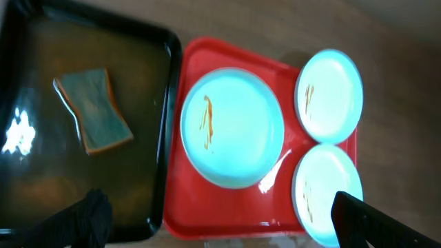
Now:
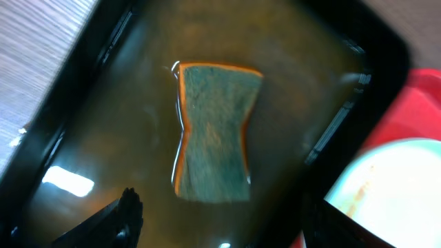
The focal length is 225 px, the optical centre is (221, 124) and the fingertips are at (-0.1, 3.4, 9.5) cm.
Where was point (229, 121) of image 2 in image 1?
[97, 97]
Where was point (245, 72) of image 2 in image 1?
[95, 69]
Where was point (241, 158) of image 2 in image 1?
[116, 114]
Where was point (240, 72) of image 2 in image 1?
[91, 70]
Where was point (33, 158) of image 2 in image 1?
out of view
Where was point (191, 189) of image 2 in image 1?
[93, 143]
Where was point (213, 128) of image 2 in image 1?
[89, 102]
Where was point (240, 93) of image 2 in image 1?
[96, 80]
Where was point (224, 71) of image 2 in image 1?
[82, 73]
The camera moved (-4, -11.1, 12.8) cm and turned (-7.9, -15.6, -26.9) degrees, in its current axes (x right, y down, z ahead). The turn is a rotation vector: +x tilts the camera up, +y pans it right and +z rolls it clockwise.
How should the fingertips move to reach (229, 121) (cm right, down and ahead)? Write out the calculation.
In image 1: (97, 97)
Lens distortion: small
Corrected for the turn = (97, 97) rotated by (7.9, 15.6, 26.9) degrees = (193, 32)
Shift in y = 32 - 121 = -89 px
Pixels from centre = 32 - 124 = -92 px
Depth = (focal length * move down - pixels from centre * move ahead) / shift = (225 * (-11.1) - (-92) * 12.8) / (-89) = (-2497.5 - (-1177.6)) / (-89) = -1319.9 / (-89) = 14.8 cm
Right of the camera = (x - centre x) * depth / focal length = (229 - 221) * 14.8 / 225 = 0.5 cm
Down from the camera = (y - centre y) * depth / focal length = (121 - 124) * 14.8 / 225 = -0.2 cm
Offset = (right, down, depth) - fingertips = (0.5, -0.2, 14.8) - (-0.1, 3.4, 9.5) = (0.6, -3.6, 5.3) cm
Is that point where the fingertips would close? no
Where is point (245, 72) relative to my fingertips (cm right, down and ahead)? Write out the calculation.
In image 1: (95, 69)
Lens distortion: small
Corrected for the turn = (95, 69) rotated by (7.9, 15.6, 26.9) degrees = (202, 6)
Shift in y = 6 - 72 = -66 px
Pixels from centre = 6 - 124 = -118 px
Depth = (focal length * move down - pixels from centre * move ahead) / shift = (225 * (-11.1) - (-118) * 12.8) / (-66) = (-2497.5 - (-1510.4)) / (-66) = -987.1 / (-66) = 15.0 cm
Right of the camera = (x - centre x) * depth / focal length = (245 - 221) * 15.0 / 225 = 1.6 cm
Down from the camera = (y - centre y) * depth / focal length = (72 - 124) * 15.0 / 225 = -3.5 cm
Offset = (right, down, depth) - fingertips = (1.6, -3.5, 15.0) - (-0.1, 3.4, 9.5) = (1.7, -6.9, 5.5) cm
Is that point where the fingertips would close? no
